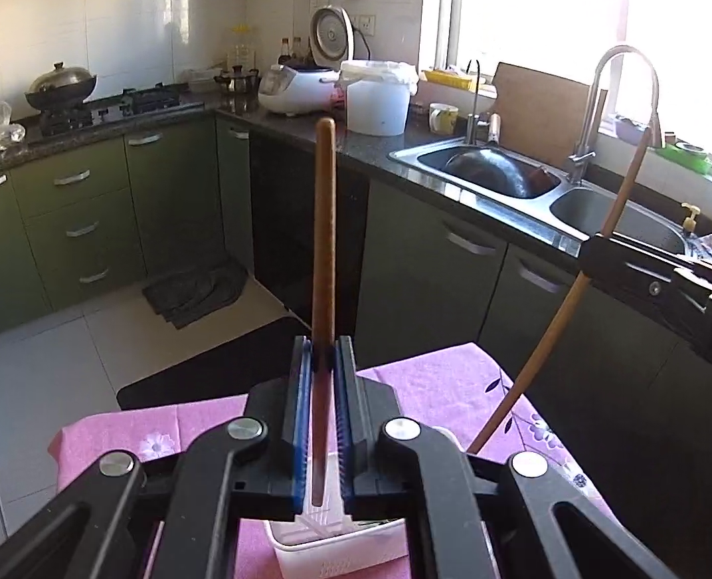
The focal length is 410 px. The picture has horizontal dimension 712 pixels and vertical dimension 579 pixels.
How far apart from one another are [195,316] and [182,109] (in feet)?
2.814

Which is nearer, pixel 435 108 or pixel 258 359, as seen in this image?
pixel 435 108

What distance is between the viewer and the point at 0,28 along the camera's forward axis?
968 millimetres

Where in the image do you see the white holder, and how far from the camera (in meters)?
(324, 553), 0.230 meters

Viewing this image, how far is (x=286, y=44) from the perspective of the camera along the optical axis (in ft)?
5.209

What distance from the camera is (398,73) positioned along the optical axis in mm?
1068

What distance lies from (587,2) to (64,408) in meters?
2.237

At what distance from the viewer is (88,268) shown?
55.78 inches

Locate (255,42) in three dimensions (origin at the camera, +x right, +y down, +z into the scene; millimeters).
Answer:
(-507, -1282, 1802)

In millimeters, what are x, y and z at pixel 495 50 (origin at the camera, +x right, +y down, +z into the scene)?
(532, -854, 1249)

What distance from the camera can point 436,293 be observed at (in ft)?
3.230

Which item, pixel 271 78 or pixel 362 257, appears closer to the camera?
pixel 362 257

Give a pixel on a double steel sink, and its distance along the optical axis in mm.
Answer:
[517, 177], 973 mm

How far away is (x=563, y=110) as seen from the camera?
3.389ft

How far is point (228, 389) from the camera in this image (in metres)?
1.335

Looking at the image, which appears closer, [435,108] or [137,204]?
[435,108]

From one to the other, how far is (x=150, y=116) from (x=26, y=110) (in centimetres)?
72.1

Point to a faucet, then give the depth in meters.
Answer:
[588,128], 0.901 meters

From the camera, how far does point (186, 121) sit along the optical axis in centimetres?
140.7

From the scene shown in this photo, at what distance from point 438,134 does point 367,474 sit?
131.9 cm
